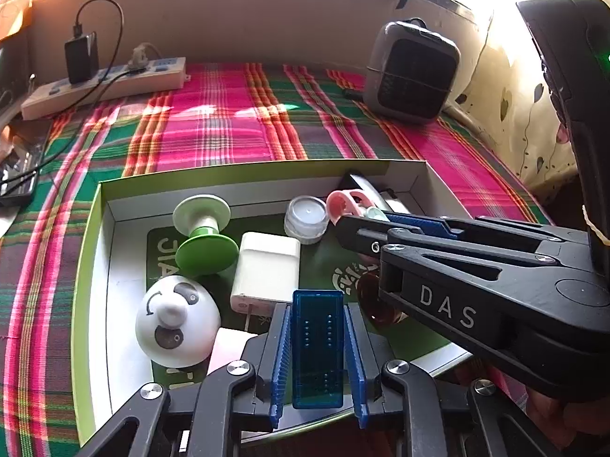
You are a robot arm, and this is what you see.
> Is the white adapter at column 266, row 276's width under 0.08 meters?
Yes
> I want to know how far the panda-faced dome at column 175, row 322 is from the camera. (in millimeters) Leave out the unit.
110
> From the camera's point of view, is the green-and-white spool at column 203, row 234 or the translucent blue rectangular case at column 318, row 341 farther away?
green-and-white spool
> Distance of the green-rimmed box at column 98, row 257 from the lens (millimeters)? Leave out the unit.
124
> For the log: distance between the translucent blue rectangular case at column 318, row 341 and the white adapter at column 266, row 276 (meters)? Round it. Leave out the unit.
0.04
